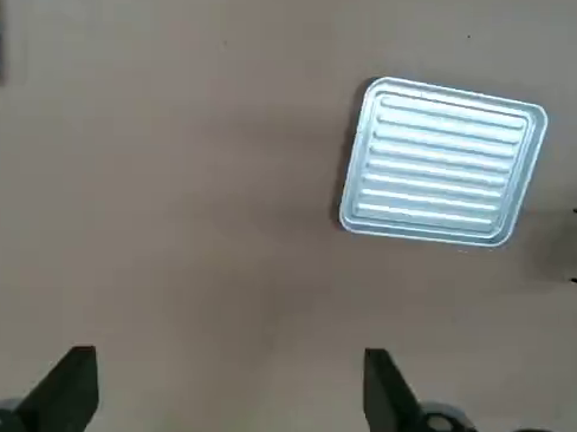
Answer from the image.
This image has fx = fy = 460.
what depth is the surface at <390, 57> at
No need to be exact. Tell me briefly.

56 centimetres or so.

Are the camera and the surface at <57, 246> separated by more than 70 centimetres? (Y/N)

N

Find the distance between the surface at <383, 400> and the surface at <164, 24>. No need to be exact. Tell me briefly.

Looks like 48 centimetres.

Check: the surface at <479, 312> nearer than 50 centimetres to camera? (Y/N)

N

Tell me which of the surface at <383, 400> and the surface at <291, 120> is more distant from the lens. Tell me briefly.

the surface at <291, 120>

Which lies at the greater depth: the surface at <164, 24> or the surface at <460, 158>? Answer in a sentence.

I'd go with the surface at <460, 158>.

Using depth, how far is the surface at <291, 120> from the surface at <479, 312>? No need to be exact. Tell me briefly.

41 centimetres

